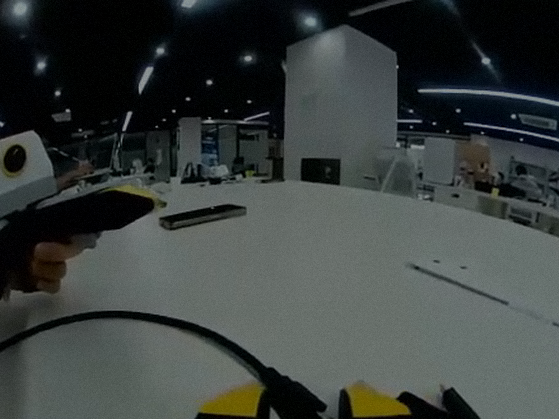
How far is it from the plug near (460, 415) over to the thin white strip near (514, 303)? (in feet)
about 0.5 feet
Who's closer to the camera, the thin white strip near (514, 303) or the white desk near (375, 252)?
the thin white strip
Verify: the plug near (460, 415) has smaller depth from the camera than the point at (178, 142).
yes
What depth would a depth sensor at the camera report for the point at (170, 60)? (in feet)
about 11.5 feet
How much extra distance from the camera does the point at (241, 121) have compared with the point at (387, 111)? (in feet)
about 9.8 feet
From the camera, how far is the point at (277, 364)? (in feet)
about 0.4 feet
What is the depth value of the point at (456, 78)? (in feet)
about 11.1 feet
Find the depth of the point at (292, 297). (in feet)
about 0.7 feet
